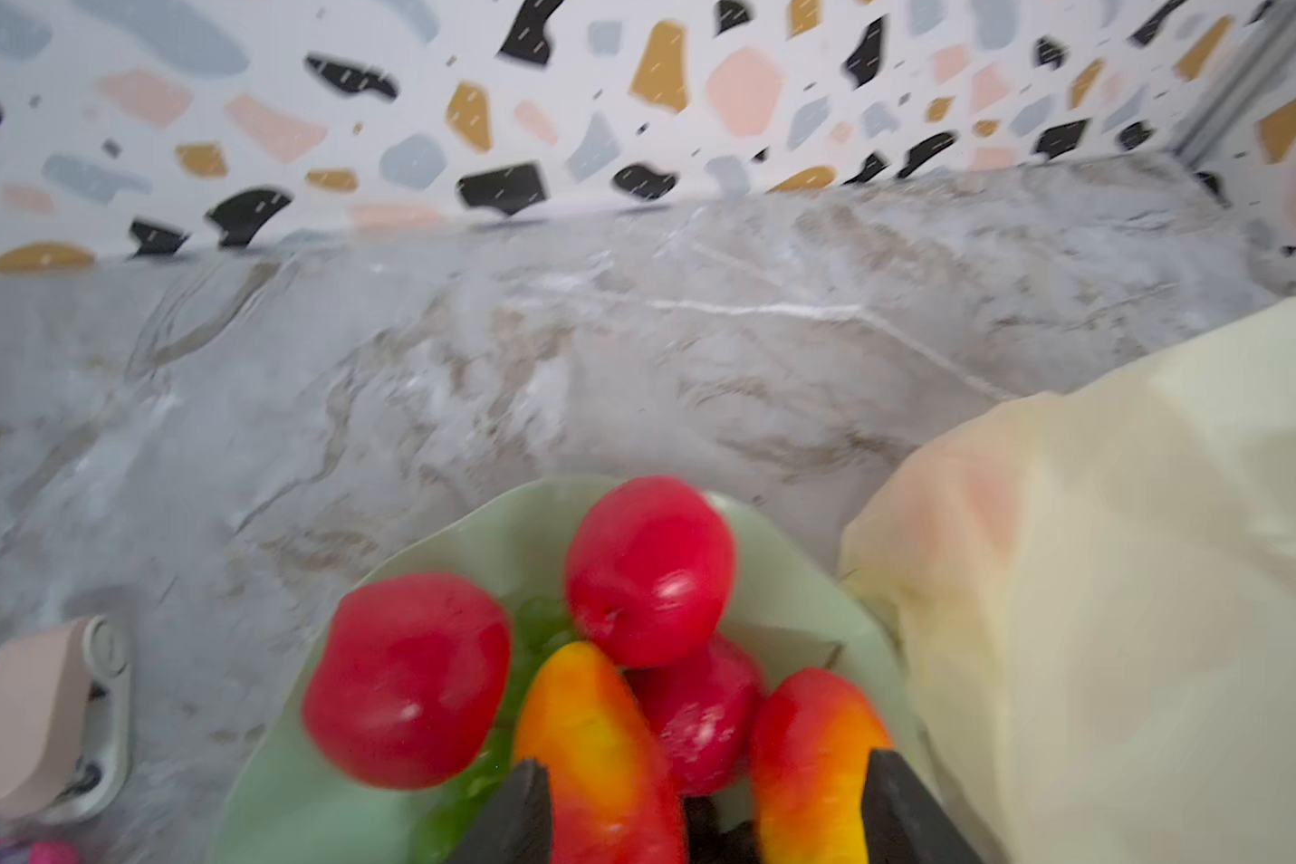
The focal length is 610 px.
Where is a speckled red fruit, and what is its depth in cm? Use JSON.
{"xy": [653, 544], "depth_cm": 19.9}
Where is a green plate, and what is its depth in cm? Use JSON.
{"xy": [309, 854], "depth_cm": 18.6}
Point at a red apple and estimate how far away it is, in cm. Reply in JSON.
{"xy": [701, 696], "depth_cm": 21.7}
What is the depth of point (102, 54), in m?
0.283
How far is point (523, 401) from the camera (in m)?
0.335
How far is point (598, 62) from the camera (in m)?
0.367
